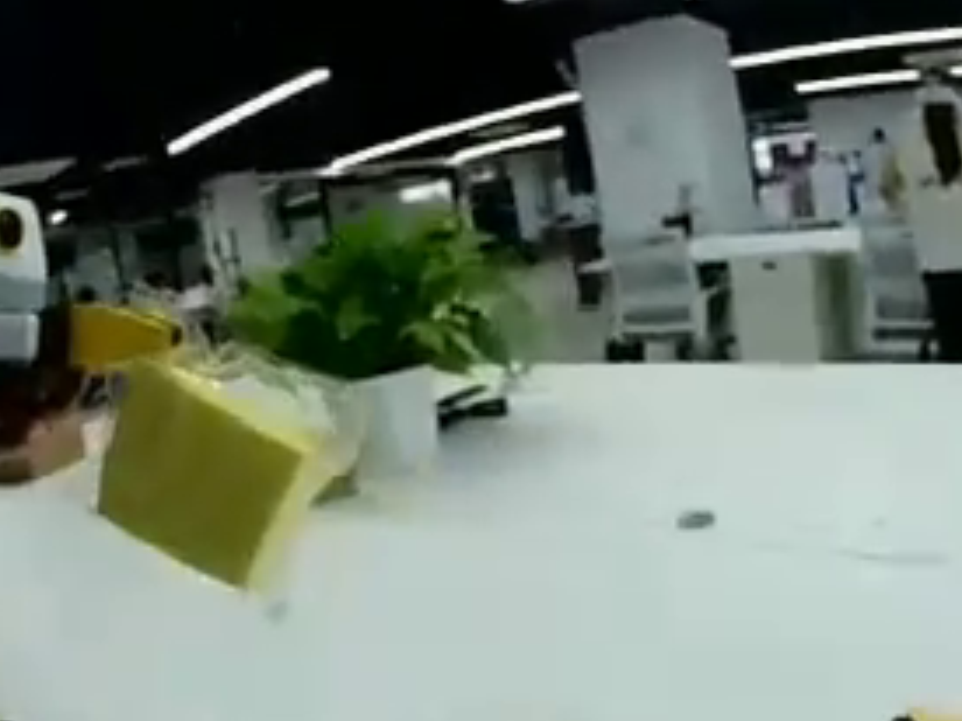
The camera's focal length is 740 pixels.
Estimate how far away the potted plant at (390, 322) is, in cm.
93.7
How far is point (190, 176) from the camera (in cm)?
541.2
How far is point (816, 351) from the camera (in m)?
2.901
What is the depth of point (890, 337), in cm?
274.5
